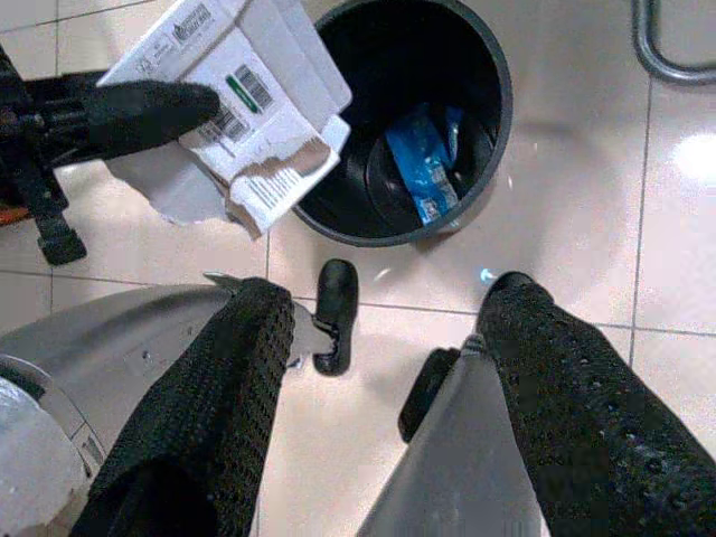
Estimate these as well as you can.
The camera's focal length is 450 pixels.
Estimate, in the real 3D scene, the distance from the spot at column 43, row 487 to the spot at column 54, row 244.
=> 12.6 cm
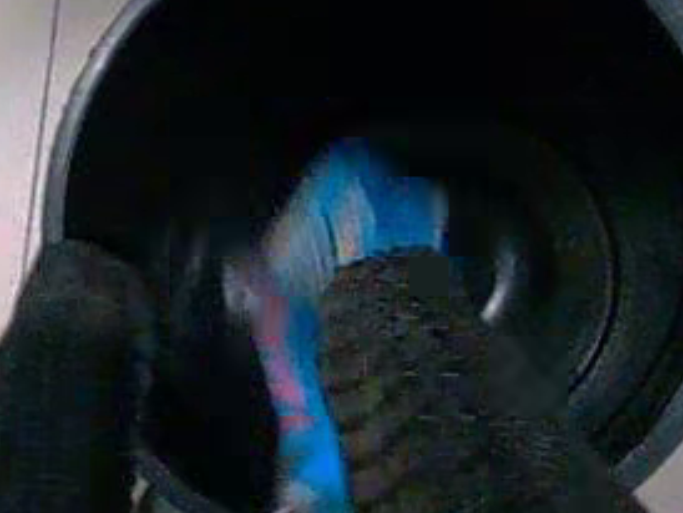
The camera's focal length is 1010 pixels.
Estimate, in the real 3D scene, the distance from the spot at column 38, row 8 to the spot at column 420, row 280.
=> 65.2 cm
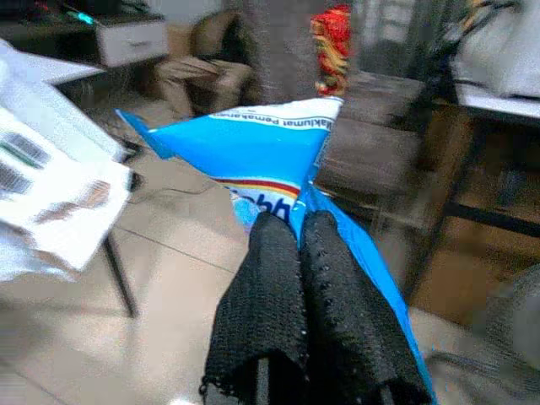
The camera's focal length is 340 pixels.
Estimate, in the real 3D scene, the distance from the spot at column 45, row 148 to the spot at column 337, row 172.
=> 82.5 cm
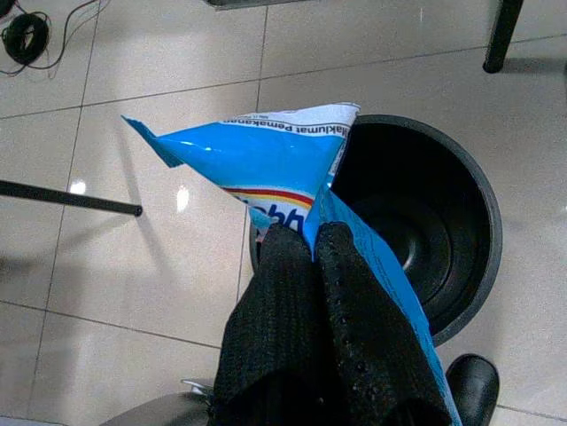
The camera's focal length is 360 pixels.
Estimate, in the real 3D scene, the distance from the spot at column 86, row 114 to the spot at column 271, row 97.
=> 55.4 cm
